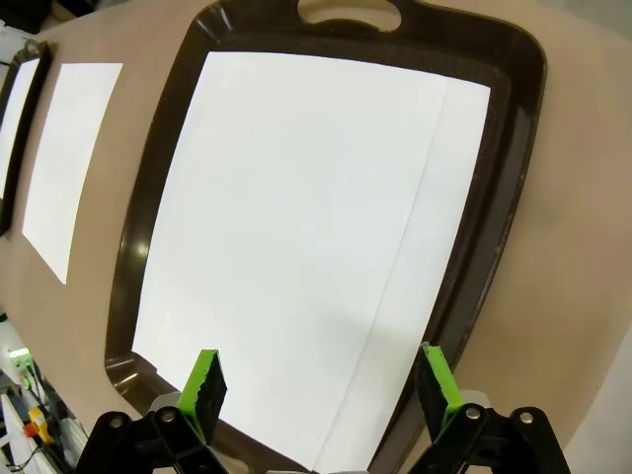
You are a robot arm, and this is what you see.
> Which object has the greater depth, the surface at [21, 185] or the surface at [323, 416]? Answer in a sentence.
Between the surface at [21, 185] and the surface at [323, 416], the one lying at greater depth is the surface at [21, 185].
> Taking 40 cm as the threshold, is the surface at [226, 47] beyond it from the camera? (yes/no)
no
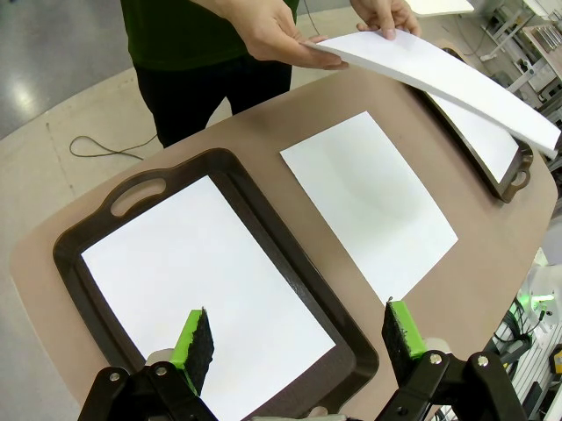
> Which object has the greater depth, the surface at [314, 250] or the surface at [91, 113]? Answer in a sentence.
Between the surface at [314, 250] and the surface at [91, 113], the one lying at greater depth is the surface at [91, 113].
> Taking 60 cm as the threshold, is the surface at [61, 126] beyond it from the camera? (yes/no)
yes
